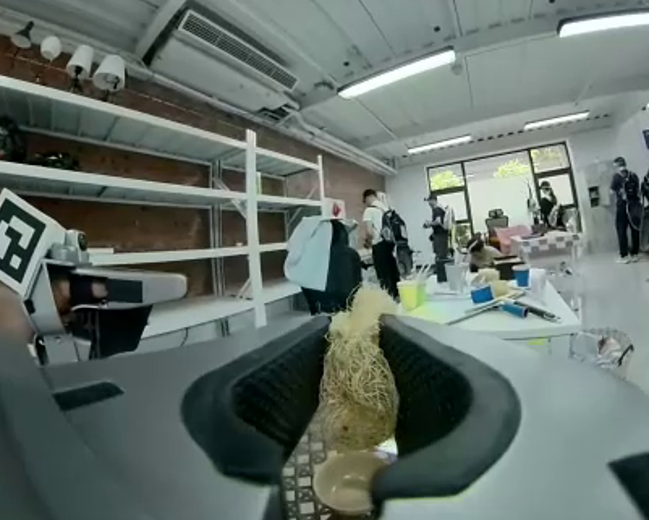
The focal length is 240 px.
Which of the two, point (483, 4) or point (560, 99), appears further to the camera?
point (560, 99)

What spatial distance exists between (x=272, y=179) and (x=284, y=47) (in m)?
1.52

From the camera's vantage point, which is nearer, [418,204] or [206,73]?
[206,73]

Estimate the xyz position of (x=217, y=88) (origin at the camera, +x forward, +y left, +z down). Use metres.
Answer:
(1.927, 1.113, -1.602)

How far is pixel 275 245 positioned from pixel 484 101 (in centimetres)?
364.0

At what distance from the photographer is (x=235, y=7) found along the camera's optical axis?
1237 millimetres

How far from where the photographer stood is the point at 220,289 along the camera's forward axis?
230.6 centimetres

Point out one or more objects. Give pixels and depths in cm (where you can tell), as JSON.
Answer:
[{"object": "scrubber", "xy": [356, 383], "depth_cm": 10.6}, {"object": "bowl", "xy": [347, 483]}]

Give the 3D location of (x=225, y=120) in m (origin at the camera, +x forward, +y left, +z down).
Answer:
(2.305, 1.130, -1.454)

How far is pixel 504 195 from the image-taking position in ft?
13.18

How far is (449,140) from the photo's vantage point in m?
3.63

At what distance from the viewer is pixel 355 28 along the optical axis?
1528 millimetres

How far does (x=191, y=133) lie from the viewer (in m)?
1.47

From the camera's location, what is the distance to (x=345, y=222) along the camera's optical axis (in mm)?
1255

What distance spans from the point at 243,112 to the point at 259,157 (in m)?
0.77

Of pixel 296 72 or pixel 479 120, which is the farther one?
pixel 479 120

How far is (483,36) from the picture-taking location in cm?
135.5

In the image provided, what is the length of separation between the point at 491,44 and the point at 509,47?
53.7cm
